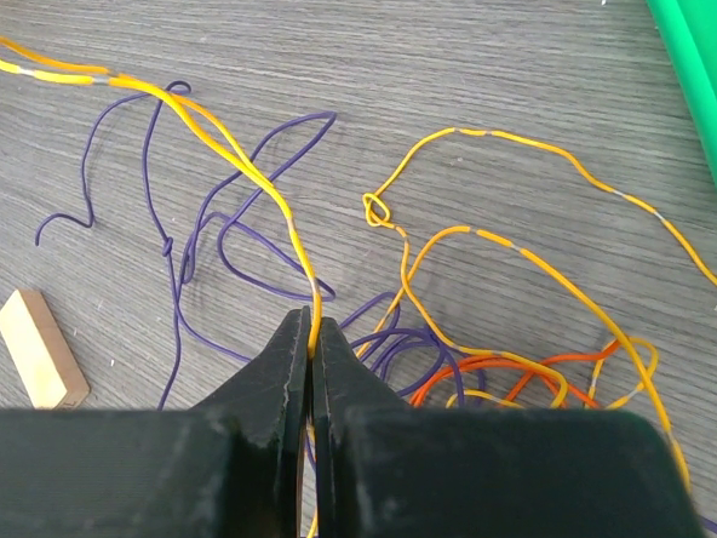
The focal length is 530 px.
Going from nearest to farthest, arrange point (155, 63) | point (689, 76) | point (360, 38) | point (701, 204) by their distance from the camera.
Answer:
1. point (689, 76)
2. point (701, 204)
3. point (360, 38)
4. point (155, 63)

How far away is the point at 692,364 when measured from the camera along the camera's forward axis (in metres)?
0.158

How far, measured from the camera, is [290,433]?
73mm

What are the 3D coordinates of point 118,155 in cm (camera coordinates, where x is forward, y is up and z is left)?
(27.9, 6.3, 13.3)

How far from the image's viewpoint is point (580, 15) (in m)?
0.188

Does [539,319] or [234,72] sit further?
[234,72]

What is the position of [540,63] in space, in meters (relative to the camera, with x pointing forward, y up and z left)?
(0.191, 0.073, -0.065)

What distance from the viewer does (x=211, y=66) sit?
260 millimetres

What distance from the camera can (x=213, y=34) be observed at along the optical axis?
263mm

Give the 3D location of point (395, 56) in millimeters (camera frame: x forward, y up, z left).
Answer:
(217, 88, -15)

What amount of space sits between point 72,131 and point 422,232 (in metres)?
0.231

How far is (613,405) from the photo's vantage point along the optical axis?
0.540ft

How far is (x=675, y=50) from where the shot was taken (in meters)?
0.145

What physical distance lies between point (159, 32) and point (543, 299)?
0.808ft

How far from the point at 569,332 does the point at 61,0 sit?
36.5cm

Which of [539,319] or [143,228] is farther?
[143,228]

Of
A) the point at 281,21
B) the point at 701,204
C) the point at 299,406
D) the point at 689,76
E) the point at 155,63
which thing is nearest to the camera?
the point at 299,406

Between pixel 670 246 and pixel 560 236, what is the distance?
3.1 centimetres

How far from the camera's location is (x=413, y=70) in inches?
8.34

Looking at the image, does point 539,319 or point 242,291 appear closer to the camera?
point 539,319

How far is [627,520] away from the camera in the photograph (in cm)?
3.2

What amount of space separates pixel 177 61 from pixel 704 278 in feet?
0.834

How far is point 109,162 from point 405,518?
29.6 cm
